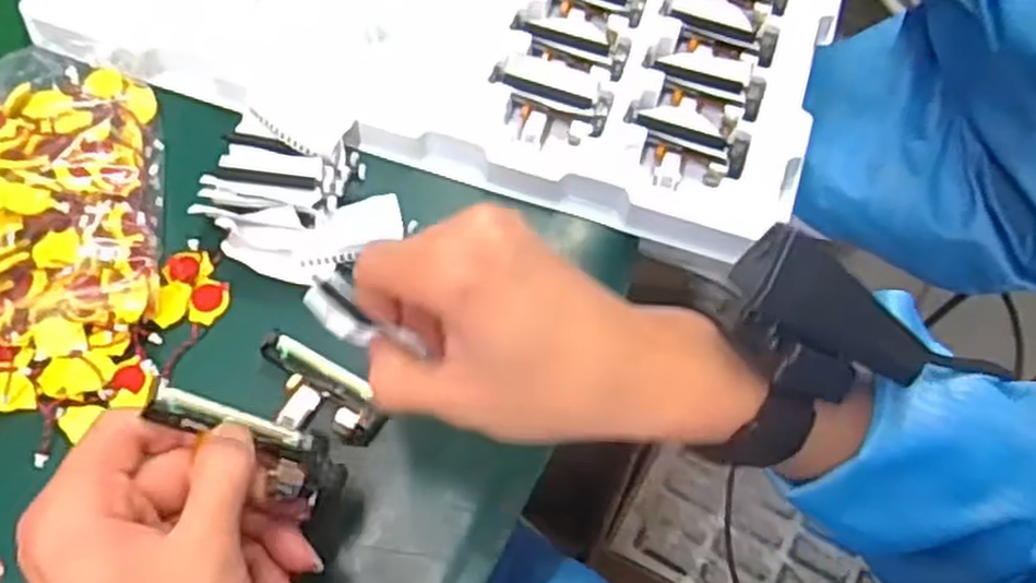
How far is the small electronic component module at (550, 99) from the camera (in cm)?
47.2
